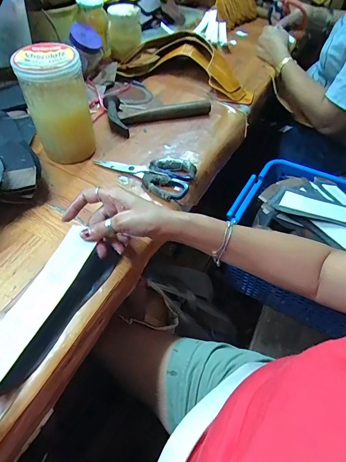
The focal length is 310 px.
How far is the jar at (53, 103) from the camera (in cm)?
51.2
